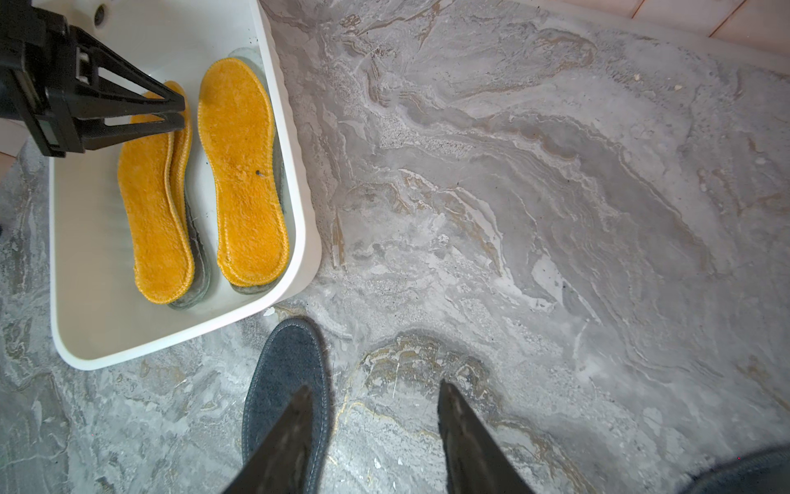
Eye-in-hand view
### Does the yellow insole at pixel column 234, row 105 lie on the left-hand or right-hand side of the gripper? Answer in a sentence.
From the hand's current position, the yellow insole at pixel column 234, row 105 is to the left.

### Measure how far the yellow insole at pixel column 234, row 105 sits above or below the gripper's centerline in the wrist view. Answer in a sentence.
The TCP, moving up or down in the tool frame to center on the yellow insole at pixel column 234, row 105, needs to go 8.0 centimeters up.

### How far is the yellow insole at pixel column 234, row 105 from me, looking through this camera? Answer in a sentence.
The distance between the camera and the yellow insole at pixel column 234, row 105 comes out to 27.9 centimeters.

